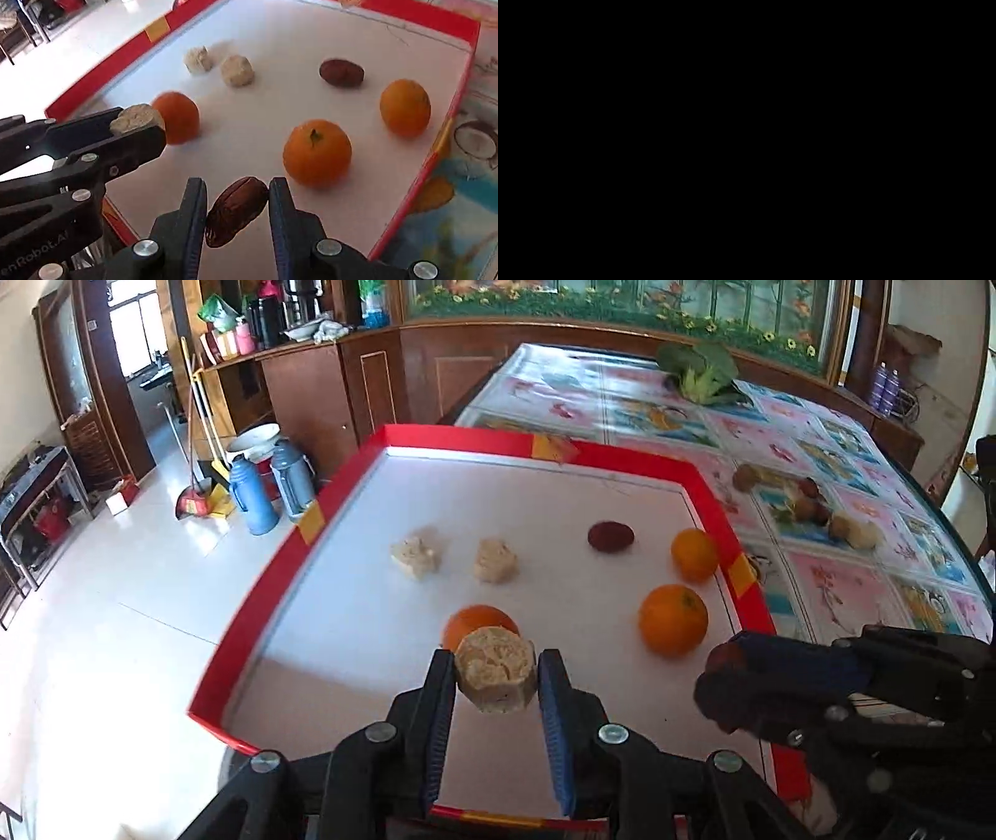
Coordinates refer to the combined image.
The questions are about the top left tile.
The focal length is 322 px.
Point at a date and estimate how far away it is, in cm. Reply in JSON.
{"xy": [234, 210], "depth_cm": 10.9}
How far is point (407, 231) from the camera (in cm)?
13.2
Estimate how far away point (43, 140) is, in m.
0.143
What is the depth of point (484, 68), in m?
0.187
